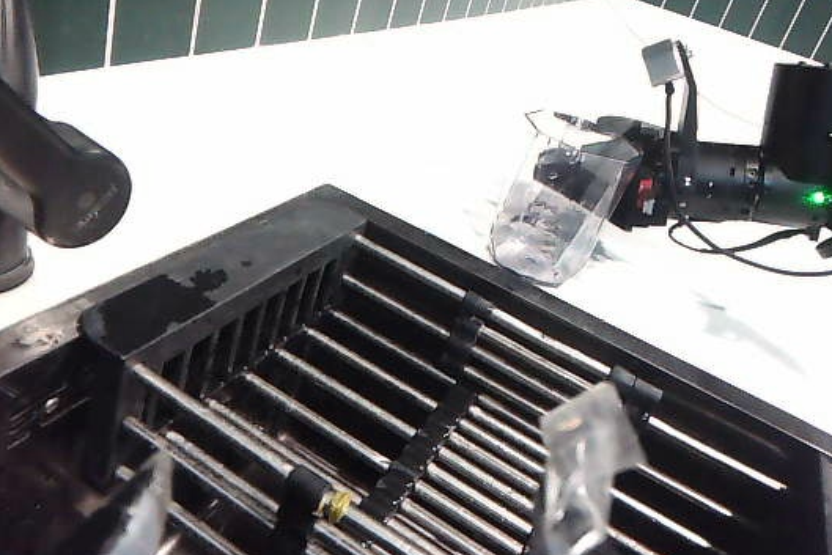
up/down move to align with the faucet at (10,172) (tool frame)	down 0.030 m
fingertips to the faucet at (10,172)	0.211 m
